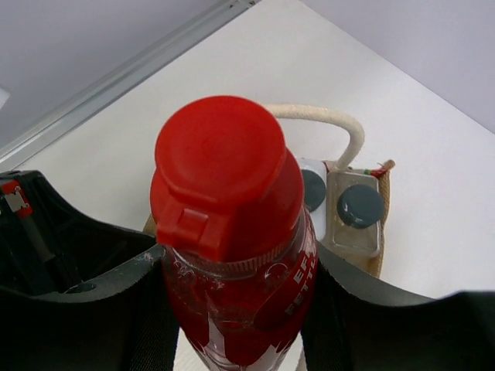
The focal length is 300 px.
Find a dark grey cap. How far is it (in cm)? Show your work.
Location: (360, 204)
Endpoints: (344, 222), (376, 191)
Span in pixels = √((376 − 344)² + (222 − 191)²) = 45 px
Real span ≈ 3.7 cm
Distance = focal length × real span / span in pixels = 300 × 3.7 / 45 = 24.7 cm
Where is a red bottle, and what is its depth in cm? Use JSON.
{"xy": [236, 233], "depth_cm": 6.5}
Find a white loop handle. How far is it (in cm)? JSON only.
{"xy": [282, 111], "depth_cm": 18.7}
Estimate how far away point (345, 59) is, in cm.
53.4
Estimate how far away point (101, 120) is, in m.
0.466
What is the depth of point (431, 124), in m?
0.488
